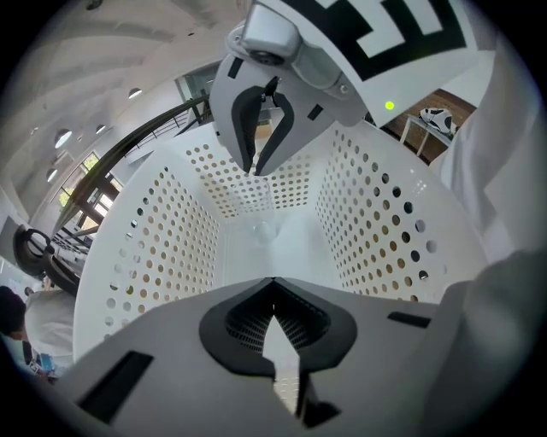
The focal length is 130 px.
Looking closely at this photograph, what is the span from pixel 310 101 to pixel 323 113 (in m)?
0.013

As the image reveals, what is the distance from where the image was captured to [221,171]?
0.657ft

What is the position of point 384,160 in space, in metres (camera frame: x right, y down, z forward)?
(0.095, -0.047, 0.084)

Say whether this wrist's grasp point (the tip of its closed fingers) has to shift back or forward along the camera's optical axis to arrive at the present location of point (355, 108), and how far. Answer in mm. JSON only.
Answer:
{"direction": "back", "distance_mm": 43}

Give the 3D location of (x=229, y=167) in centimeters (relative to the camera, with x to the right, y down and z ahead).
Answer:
(-6.8, -7.8, 19.7)

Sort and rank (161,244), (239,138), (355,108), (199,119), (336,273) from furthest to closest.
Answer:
(199,119), (336,273), (161,244), (239,138), (355,108)

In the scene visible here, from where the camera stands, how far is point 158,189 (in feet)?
0.444

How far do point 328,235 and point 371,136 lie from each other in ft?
0.574

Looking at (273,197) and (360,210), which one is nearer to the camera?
(360,210)

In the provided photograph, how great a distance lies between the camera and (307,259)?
23.1 cm

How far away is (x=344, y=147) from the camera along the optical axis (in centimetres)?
13.3

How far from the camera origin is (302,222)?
26.9 centimetres

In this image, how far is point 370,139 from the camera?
3.60 inches

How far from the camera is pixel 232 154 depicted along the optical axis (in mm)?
121

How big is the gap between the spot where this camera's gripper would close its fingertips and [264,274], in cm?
13.3

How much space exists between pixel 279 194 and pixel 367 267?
189mm

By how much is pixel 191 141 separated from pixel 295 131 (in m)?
0.155

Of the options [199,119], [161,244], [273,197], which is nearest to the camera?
[161,244]

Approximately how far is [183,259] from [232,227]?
0.481ft

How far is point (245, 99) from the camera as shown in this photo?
0.077 meters

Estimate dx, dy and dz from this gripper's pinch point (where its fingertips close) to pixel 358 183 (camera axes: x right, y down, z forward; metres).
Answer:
(0.088, -0.090, 0.015)

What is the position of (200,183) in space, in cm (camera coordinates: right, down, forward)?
(-12.6, -5.8, 20.8)

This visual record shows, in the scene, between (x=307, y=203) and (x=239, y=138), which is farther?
(x=307, y=203)

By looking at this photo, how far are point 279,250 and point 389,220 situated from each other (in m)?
0.193

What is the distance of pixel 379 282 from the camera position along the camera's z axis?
0.337 feet

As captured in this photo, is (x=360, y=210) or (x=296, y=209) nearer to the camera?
(x=360, y=210)

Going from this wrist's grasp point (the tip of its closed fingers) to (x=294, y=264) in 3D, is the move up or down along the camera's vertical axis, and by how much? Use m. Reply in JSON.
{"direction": "down", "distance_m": 0.038}
